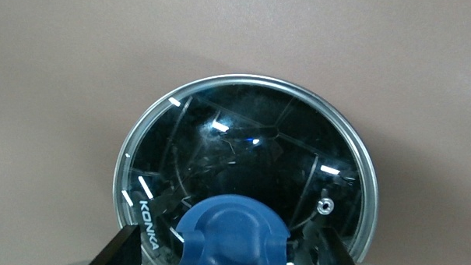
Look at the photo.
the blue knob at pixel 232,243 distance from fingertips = 7 millimeters
